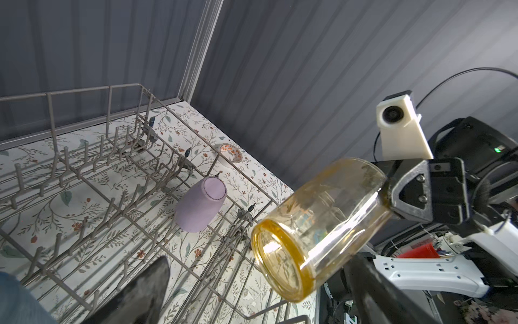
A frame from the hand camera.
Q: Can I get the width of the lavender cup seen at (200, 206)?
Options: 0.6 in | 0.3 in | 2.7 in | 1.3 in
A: 2.7 in
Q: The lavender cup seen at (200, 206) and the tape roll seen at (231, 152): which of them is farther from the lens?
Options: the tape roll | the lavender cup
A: the tape roll
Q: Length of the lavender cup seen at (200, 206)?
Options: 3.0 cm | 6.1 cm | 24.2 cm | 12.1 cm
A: 12.1 cm
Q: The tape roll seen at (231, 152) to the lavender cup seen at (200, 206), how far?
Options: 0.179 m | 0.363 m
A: 0.363 m
